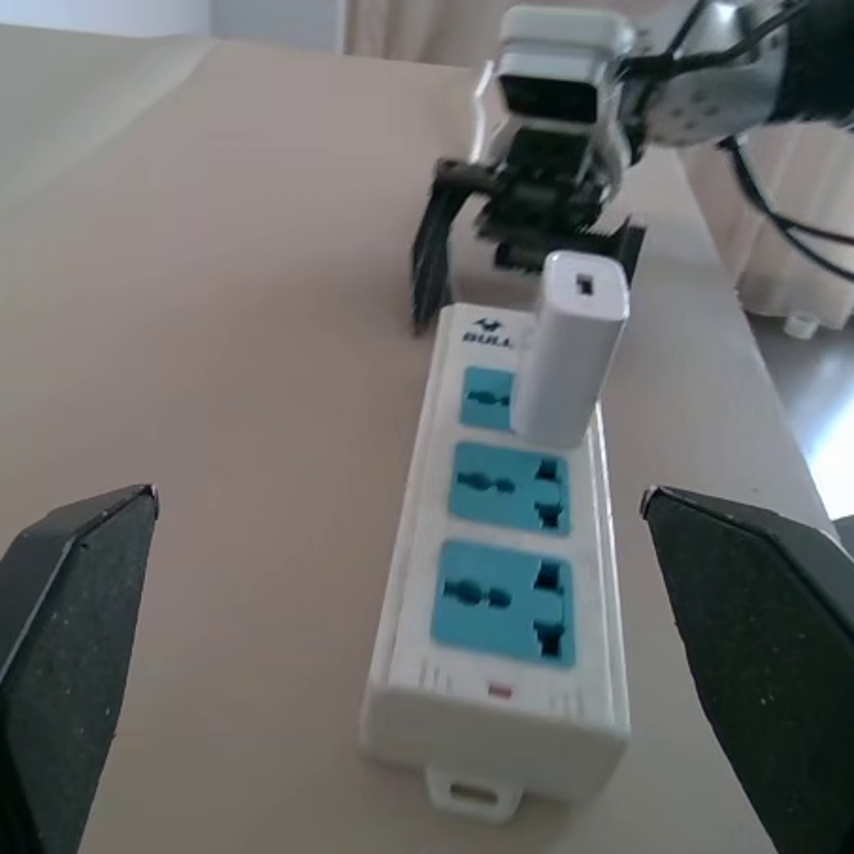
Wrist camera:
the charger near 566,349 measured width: 2.2 centimeters
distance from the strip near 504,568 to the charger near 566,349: 6.2 centimeters
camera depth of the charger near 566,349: 19.8 centimeters
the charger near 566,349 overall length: 5.5 centimeters
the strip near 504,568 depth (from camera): 18.2 centimeters
